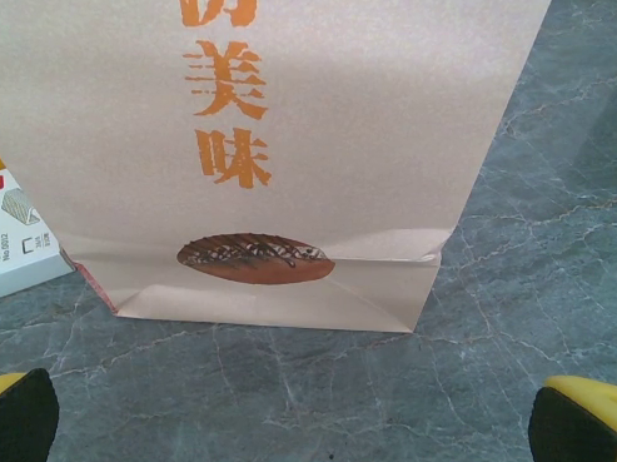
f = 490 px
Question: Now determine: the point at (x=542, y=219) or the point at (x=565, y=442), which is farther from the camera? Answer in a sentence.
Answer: Checking the point at (x=542, y=219) against the point at (x=565, y=442), the farther from the camera turns out to be the point at (x=542, y=219).

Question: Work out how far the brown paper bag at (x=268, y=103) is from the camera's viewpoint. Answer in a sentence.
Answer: By my estimate, the brown paper bag at (x=268, y=103) is 91 mm from the camera.

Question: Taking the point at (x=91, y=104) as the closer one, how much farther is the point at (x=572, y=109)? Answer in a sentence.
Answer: The point at (x=572, y=109) is more remote from the camera than the point at (x=91, y=104) by 149 mm.

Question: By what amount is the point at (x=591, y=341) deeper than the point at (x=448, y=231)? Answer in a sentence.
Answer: The distance from the camera to the point at (x=591, y=341) minus the distance to the point at (x=448, y=231) comes out to 50 mm.

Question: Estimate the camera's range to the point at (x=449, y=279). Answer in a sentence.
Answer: Seen from the camera, the point at (x=449, y=279) lies at a depth of 188 mm.

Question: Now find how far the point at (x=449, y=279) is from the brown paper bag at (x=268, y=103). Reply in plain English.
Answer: Straight-line distance, the brown paper bag at (x=268, y=103) to the point at (x=449, y=279): 121 mm.

